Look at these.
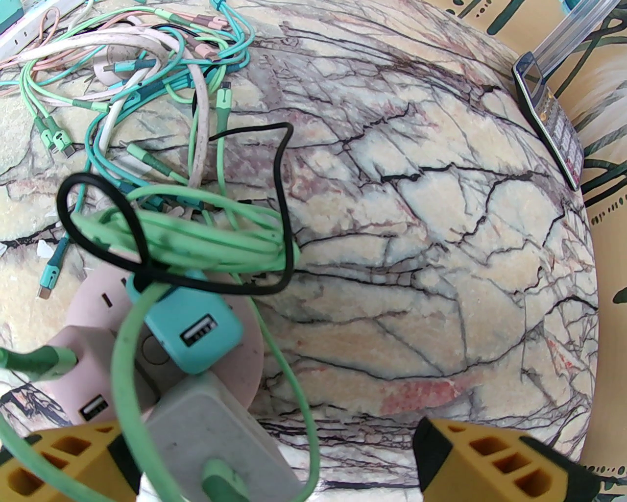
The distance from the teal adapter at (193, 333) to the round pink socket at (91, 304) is 0.070 m.
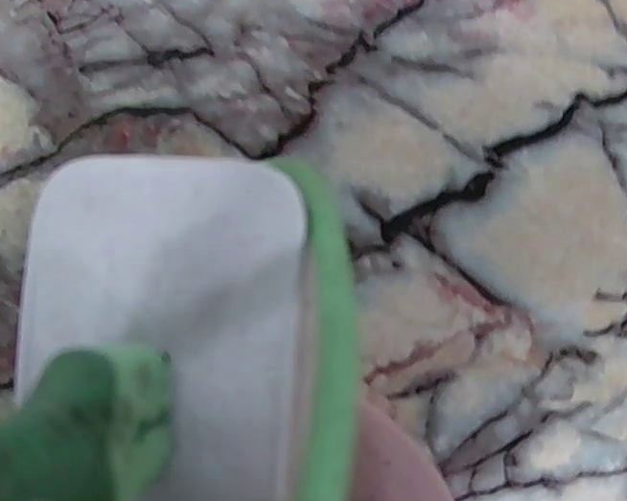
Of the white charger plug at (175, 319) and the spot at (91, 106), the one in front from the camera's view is the white charger plug at (175, 319).
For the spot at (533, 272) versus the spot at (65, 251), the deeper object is the spot at (533, 272).
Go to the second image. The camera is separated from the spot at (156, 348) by 0.064 m.
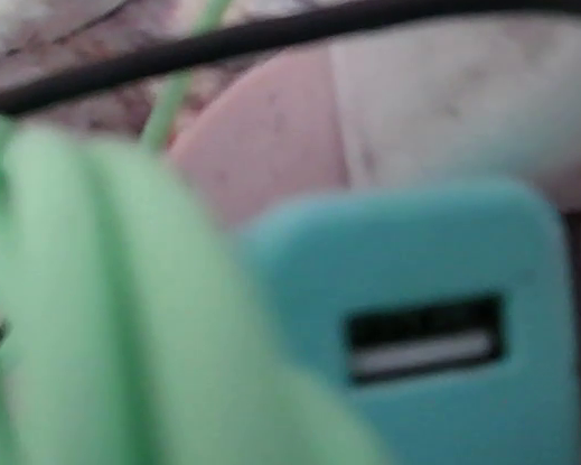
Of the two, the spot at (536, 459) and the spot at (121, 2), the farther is the spot at (121, 2).
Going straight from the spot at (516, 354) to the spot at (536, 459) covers 0.009 m.
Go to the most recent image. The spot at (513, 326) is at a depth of 0.053 m.
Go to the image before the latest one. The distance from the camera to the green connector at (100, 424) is 0.056 m.
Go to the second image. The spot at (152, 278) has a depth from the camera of 0.066 m.
